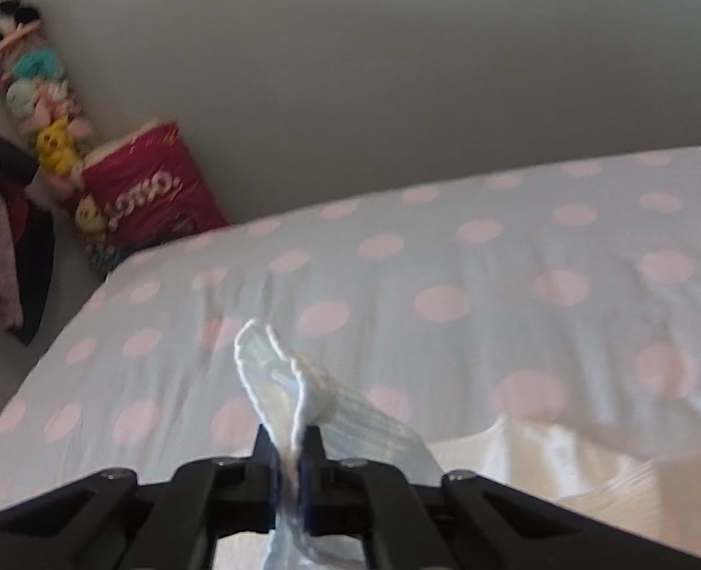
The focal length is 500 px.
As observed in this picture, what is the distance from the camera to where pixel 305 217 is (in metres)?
0.964

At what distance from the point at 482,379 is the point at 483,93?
1.267 metres

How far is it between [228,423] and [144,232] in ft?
4.254

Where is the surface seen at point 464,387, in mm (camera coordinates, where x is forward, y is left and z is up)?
(501, -119, -104)

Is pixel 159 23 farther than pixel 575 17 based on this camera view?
Yes

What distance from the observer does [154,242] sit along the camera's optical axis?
1660mm

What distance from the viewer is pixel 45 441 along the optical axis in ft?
1.956

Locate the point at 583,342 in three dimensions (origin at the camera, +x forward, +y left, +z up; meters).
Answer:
(0.506, -0.259, -0.060)

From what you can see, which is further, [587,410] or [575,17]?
[575,17]

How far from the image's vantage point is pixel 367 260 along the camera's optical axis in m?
0.759

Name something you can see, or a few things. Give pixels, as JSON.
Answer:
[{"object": "white cloth", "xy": [286, 389]}]

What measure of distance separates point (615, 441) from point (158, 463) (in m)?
0.482

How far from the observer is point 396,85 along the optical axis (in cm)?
153.9

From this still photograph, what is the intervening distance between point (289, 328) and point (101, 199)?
4.203 feet

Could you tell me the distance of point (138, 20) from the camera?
148.7 cm

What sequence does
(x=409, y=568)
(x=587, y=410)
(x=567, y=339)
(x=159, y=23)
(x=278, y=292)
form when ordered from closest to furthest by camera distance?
(x=409, y=568) < (x=587, y=410) < (x=567, y=339) < (x=278, y=292) < (x=159, y=23)

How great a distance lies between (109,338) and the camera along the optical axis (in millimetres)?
789

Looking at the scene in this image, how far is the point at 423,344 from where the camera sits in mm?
573
